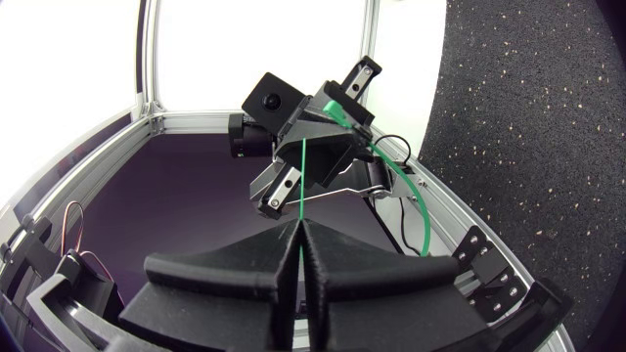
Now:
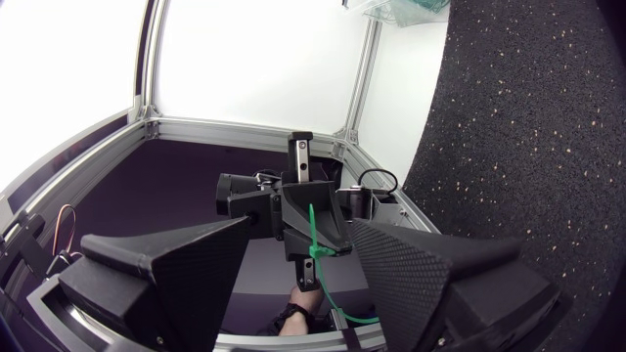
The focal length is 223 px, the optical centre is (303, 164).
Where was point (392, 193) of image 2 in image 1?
[408, 163]
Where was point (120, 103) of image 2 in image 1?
[122, 102]
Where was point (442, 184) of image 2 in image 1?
[458, 150]
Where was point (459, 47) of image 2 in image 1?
[460, 13]
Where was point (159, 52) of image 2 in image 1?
[157, 47]
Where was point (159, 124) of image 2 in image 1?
[164, 119]
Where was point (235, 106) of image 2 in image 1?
[239, 92]
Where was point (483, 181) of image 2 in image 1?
[500, 143]
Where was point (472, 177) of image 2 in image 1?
[489, 140]
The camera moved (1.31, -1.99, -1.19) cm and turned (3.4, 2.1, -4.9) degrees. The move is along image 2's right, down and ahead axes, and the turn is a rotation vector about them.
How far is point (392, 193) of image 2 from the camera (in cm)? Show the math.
In image 1: (408, 163)
Lens distortion: too large to triangulate
Depth ≈ 48.5 cm
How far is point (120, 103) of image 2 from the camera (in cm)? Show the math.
In image 1: (122, 102)
Lens distortion: too large to triangulate
Depth ≈ 50.4 cm
